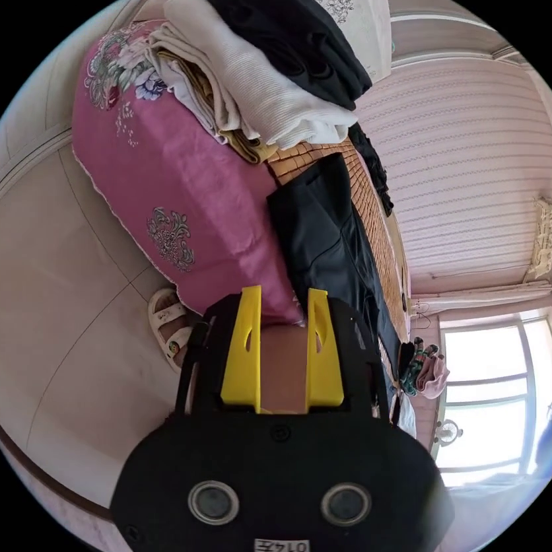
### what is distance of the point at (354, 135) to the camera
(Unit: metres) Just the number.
0.827

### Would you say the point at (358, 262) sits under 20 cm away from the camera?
no

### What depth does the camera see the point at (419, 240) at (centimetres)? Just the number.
194.9

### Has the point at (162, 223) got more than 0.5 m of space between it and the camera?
no

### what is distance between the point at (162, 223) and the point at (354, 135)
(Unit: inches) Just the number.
43.1

